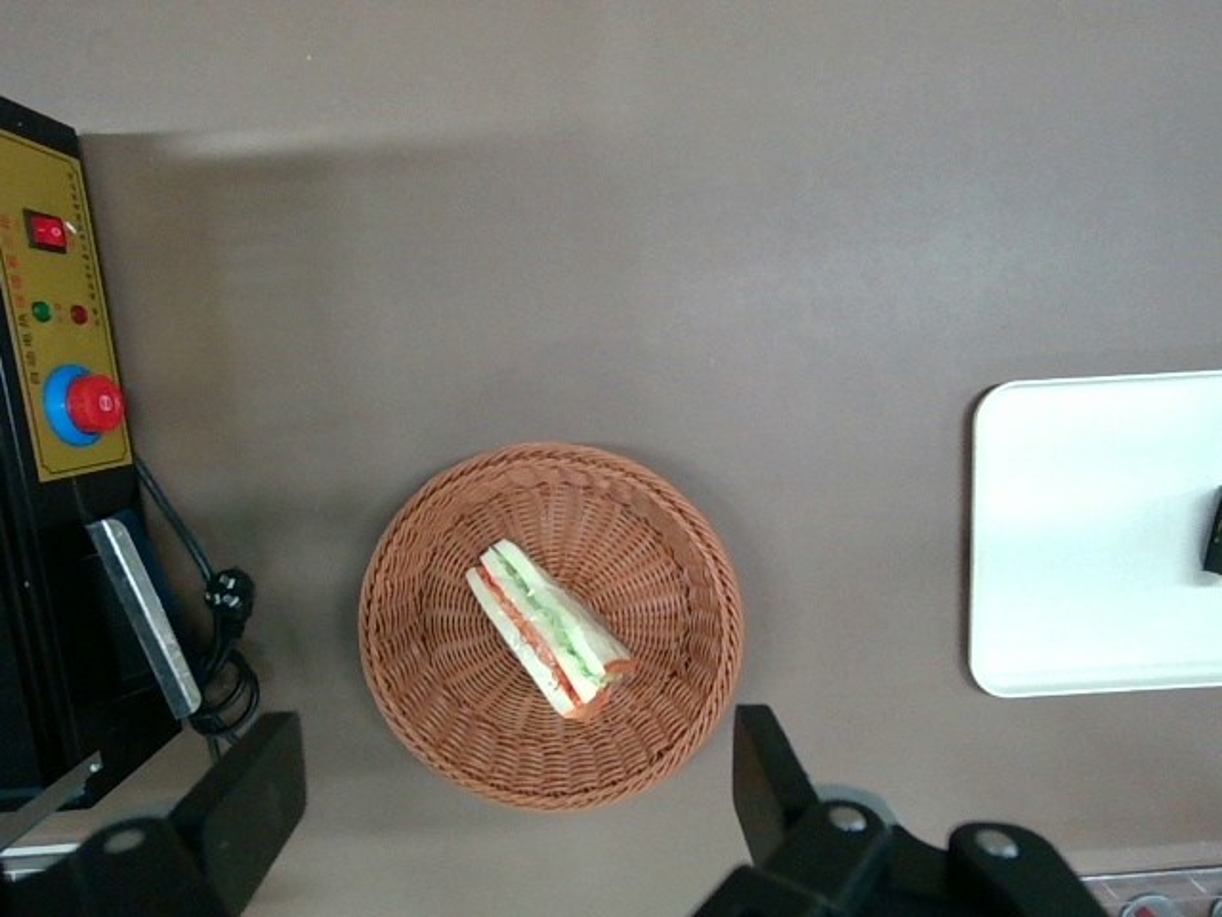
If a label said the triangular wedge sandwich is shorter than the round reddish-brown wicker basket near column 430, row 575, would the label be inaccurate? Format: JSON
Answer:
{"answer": "no"}
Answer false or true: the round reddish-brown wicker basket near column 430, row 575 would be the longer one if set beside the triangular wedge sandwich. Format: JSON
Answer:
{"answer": "true"}
